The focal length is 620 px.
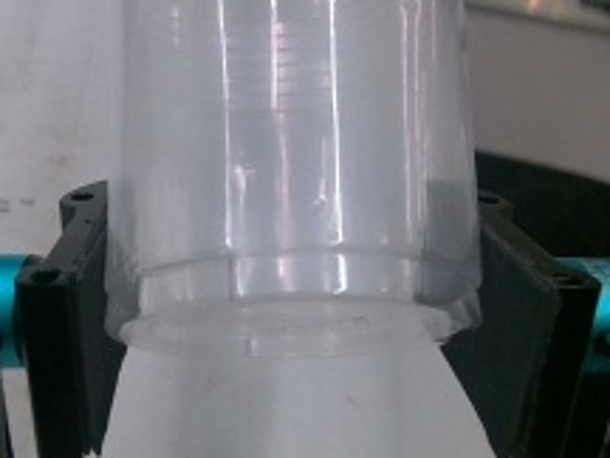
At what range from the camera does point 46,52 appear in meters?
0.227

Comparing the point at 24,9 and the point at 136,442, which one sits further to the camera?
the point at 24,9

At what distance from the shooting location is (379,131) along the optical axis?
74 millimetres

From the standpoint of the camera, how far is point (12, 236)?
18.9cm

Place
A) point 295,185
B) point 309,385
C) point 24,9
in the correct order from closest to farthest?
point 295,185, point 309,385, point 24,9

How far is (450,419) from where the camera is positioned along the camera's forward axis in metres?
0.196

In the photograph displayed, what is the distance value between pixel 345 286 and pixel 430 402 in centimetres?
13.9

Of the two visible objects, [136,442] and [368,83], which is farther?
[136,442]

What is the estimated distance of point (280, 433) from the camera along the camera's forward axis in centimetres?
18.1

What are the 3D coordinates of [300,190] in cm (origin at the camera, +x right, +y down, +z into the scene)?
(-0.1, -0.4, 7.1)

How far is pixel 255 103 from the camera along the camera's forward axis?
71 mm

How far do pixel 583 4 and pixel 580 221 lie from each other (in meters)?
1.168

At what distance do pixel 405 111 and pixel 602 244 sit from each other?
346 millimetres

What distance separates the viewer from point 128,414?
0.565ft

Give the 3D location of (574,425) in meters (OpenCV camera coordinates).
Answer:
(0.033, 0.025, 0.082)

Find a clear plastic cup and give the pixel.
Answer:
(289, 165)

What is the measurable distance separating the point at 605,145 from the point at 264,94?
125.3cm

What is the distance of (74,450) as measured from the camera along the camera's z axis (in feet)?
0.263
